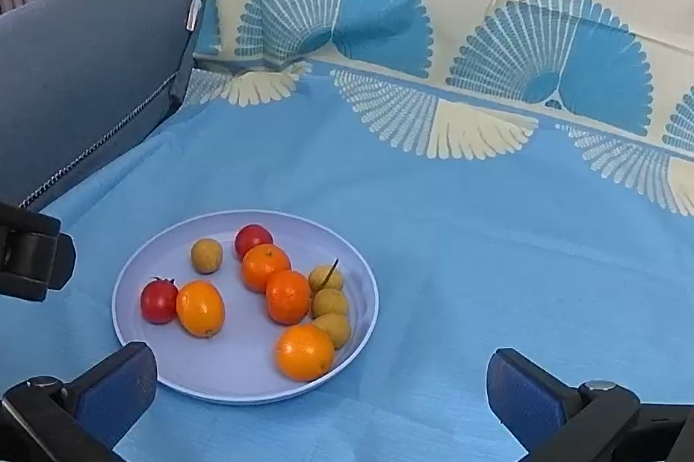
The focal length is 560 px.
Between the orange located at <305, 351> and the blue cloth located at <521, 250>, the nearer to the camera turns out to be the orange.
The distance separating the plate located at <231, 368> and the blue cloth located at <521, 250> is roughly 27.3 cm.
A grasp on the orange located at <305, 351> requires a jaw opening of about 3.8 cm.
